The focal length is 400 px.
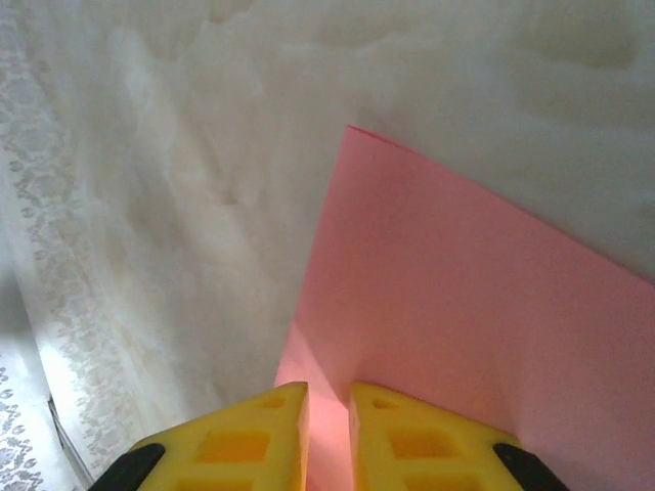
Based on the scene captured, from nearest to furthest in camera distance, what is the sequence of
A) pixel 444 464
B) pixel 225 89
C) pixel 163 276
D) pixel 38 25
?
1. pixel 444 464
2. pixel 225 89
3. pixel 163 276
4. pixel 38 25

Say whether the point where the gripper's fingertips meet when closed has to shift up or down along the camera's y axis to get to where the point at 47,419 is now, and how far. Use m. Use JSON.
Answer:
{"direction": "down", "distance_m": 0.211}

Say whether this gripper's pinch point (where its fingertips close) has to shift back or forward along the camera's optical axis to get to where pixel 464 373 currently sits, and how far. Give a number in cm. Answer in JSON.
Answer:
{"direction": "back", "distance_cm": 2.3}

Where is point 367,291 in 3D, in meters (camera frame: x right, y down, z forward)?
(0.008, 0.008, 0.082)

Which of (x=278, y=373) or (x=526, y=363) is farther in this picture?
(x=278, y=373)

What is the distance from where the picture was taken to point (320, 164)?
8.3 cm

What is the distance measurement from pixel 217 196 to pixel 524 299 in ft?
0.277

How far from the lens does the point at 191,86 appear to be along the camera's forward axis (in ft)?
0.357

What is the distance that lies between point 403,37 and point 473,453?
0.065 metres

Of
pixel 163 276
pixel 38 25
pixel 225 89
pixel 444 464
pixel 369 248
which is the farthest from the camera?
pixel 38 25

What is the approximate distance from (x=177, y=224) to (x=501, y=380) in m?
0.111

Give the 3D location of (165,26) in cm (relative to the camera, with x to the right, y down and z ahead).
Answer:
(-4.5, -6.2, 11.0)

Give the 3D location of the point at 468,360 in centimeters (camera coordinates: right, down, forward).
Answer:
(2.4, 1.9, 6.9)

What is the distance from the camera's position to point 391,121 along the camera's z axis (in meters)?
0.069

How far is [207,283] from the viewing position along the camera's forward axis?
0.132 m

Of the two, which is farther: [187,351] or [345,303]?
[187,351]

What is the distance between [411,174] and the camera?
6.8cm

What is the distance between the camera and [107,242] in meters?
0.196

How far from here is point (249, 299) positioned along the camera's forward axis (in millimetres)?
117

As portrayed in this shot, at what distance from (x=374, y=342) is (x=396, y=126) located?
0.043 metres

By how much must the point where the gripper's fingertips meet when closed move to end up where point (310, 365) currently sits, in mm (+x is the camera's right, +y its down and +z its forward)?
(-5, -6, 9)

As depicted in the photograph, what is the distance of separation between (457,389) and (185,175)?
0.097m

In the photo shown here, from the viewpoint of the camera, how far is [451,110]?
0.061 m

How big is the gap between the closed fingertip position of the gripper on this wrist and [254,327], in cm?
3.6

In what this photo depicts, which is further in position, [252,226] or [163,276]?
[163,276]

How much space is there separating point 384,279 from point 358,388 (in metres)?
0.025

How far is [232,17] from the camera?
9.0cm
